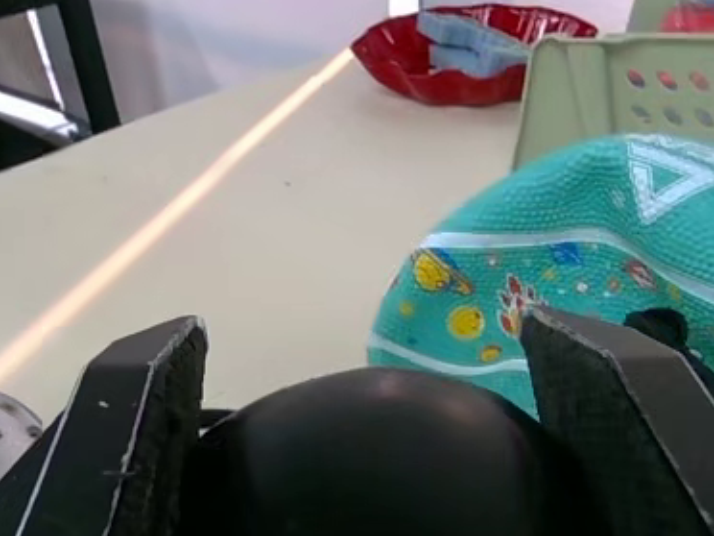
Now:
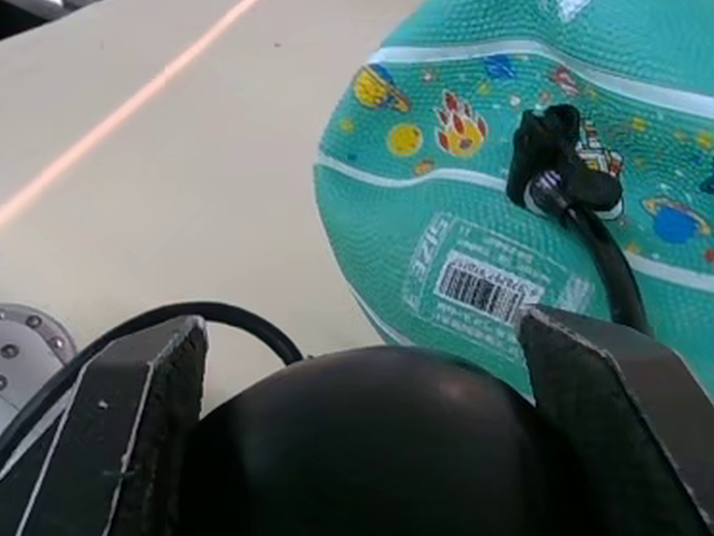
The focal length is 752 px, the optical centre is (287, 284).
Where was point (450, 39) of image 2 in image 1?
[517, 227]
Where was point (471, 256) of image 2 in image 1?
hidden
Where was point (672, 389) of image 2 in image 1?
on the gripper
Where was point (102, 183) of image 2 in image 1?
[114, 332]
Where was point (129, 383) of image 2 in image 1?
on the gripper
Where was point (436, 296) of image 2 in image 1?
hidden
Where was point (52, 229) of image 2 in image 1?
[63, 383]
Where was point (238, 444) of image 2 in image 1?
on the gripper
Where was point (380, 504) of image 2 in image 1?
on the gripper
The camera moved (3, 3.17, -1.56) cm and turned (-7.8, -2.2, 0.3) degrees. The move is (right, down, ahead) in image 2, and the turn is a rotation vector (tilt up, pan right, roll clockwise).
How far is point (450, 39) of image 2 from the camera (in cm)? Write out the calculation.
Same point in image 1: (517, 227)
Lens distortion: small
With the camera's turn undone = (517, 227) rotated by (7.8, 2.2, -0.3) degrees = (553, 120)
Disparity in x = 553 - 450 = 103 px
Pixels from centre = 553 - 287 = 266 px
Depth = (focal length * move right - pixels from centre * move ahead) / disparity = (752 * 3 - 266 * (-1.56)) / 103 = (2256 - (-414.96)) / 103 = 2670.96 / 103 = 25.9 cm
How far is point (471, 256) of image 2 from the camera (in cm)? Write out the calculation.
Same point in image 1: hidden, so can't triangulate
Depth by eye ~ 23.2 cm
